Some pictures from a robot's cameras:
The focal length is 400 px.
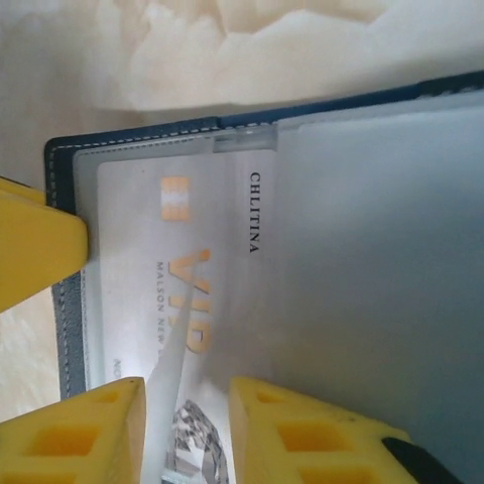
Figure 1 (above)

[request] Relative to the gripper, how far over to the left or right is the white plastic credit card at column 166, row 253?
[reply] 5 millimetres left
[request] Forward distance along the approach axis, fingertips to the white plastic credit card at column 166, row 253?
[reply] 25 millimetres
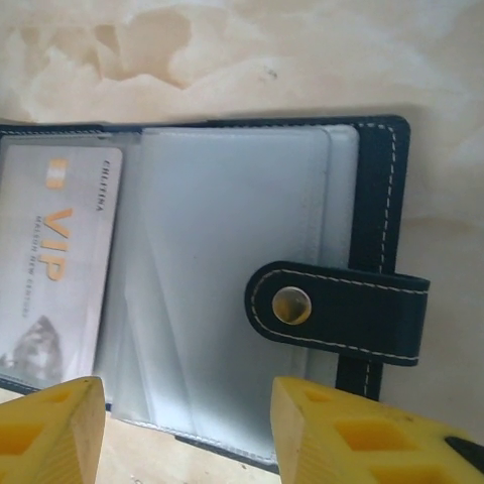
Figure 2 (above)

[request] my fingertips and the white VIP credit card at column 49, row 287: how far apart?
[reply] 74 millimetres
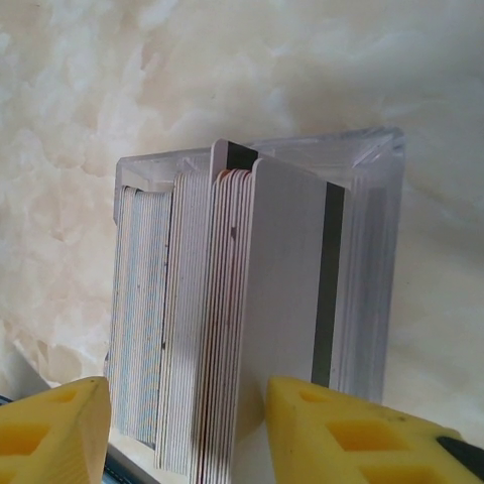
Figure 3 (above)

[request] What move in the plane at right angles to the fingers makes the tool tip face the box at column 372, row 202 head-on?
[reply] 70 millimetres right and 23 millimetres up
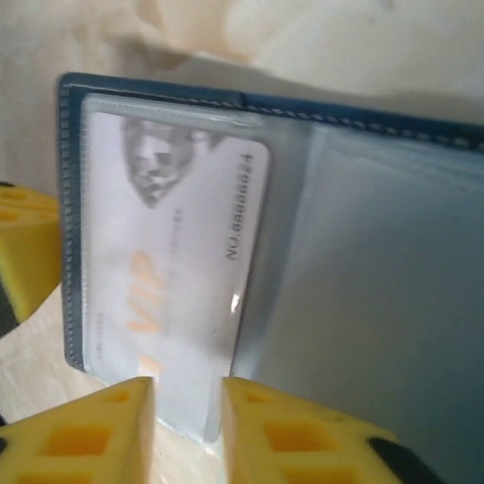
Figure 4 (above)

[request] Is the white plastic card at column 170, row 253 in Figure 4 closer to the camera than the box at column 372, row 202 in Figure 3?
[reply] yes
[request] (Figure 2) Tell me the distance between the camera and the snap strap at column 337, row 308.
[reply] 96 millimetres
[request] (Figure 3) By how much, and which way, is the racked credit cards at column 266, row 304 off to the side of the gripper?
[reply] 19 millimetres right
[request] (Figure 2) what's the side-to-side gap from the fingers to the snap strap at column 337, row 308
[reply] 36 millimetres right
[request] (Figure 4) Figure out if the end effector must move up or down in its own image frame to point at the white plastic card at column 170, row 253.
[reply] up
